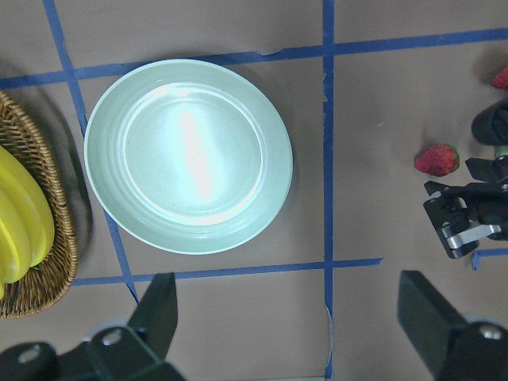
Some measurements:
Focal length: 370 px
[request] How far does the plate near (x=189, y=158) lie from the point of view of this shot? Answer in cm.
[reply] About 36.8 cm from the camera.
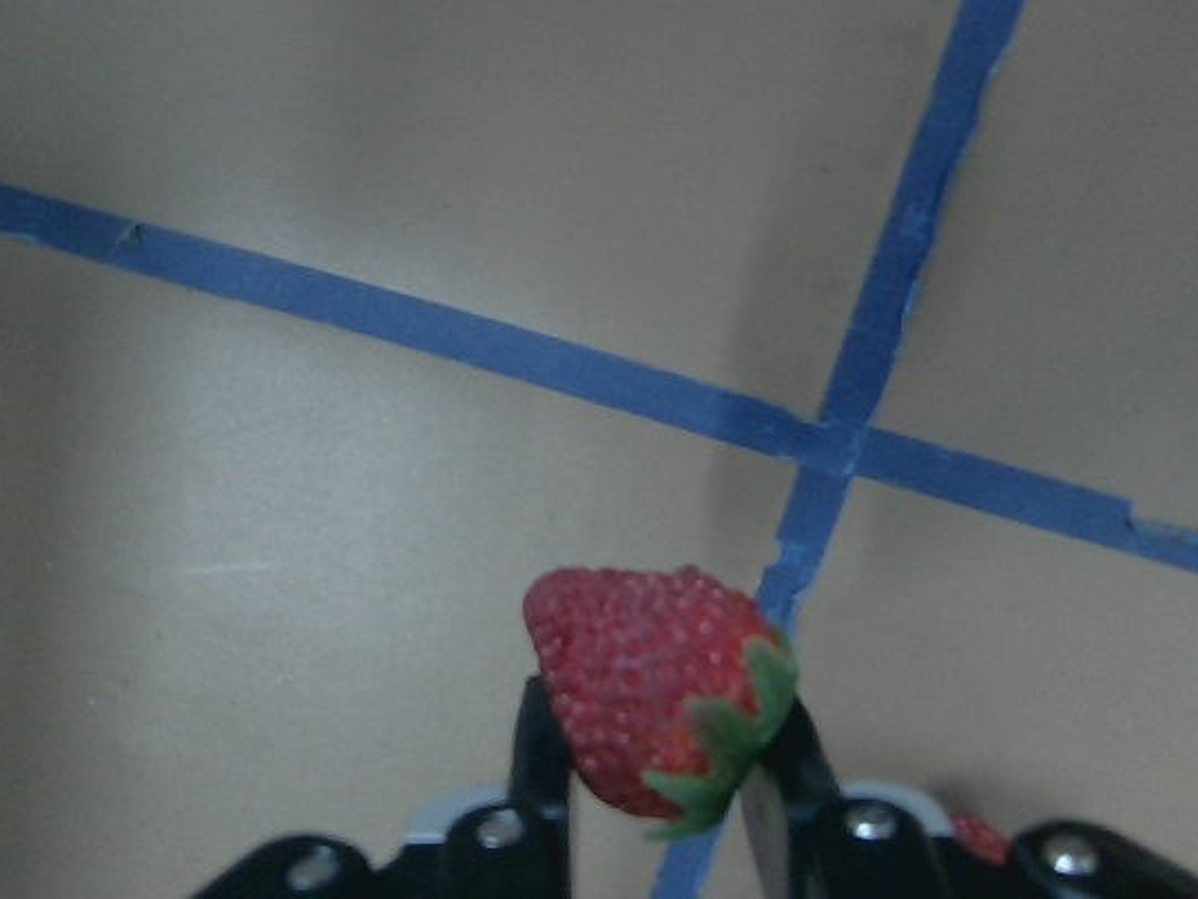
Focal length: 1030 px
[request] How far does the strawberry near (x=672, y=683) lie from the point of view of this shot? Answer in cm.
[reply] About 12.0 cm from the camera.
